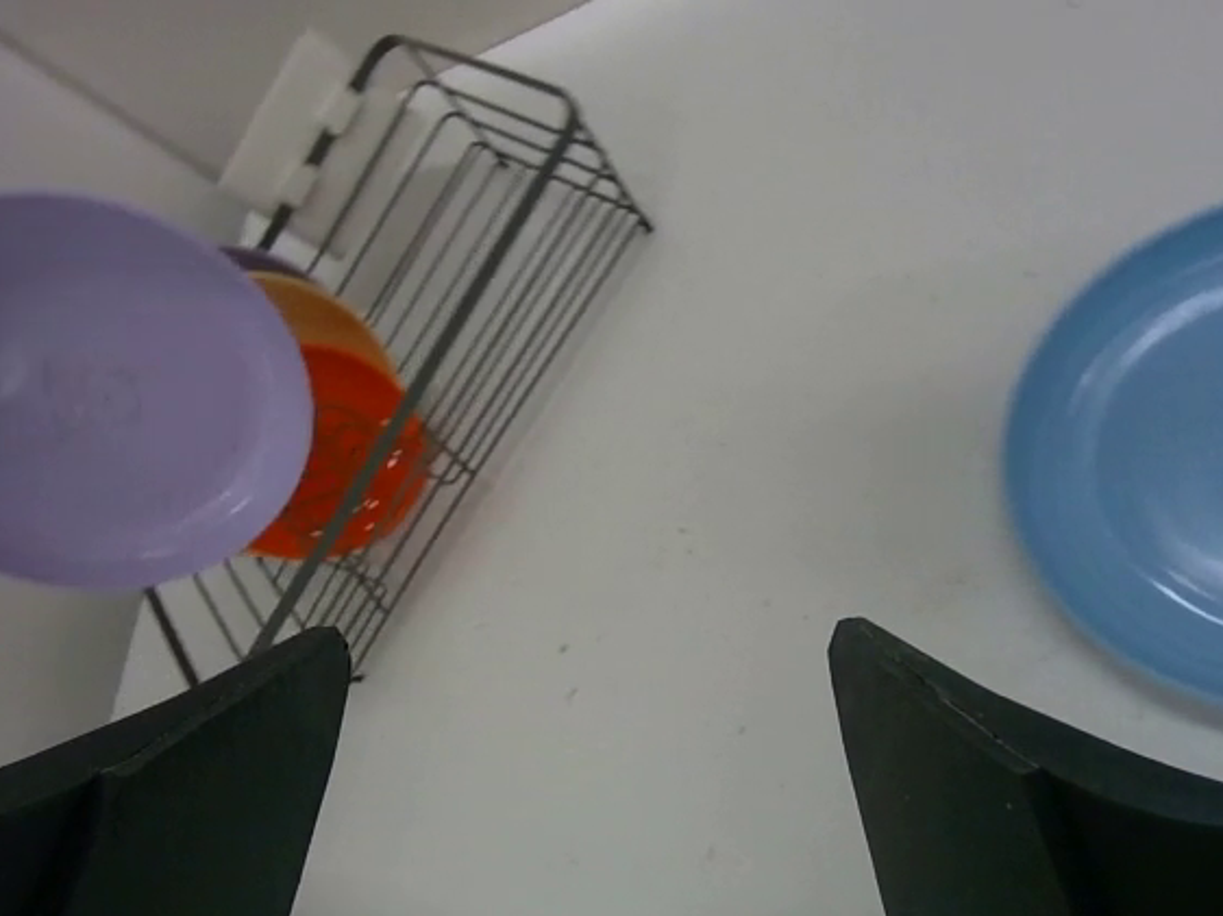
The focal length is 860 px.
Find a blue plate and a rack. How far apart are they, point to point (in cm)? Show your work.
Blue plate: pixel (1158, 436), depth ≈ 33.0 cm
Rack: pixel (447, 201), depth ≈ 64.9 cm
Difference across the image ≈ 40.0 cm
Depth difference = 64.9 − 33.0 = 31.9 cm
Total distance = √(difference across the image² + depth difference²) = √(40.0² + 31.9²) = 51.2 cm
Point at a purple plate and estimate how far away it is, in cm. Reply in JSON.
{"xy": [118, 412], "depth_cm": 41.0}
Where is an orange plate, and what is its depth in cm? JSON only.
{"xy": [355, 392], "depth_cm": 55.4}
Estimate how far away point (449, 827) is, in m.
0.507
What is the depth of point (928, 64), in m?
0.447
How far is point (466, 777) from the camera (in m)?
0.509
